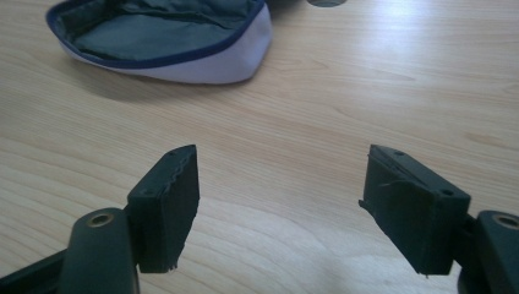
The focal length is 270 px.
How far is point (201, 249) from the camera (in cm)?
15.5
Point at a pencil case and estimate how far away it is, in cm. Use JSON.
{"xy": [184, 41], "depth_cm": 27.5}
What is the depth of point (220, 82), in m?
0.23
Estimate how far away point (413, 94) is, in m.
0.21
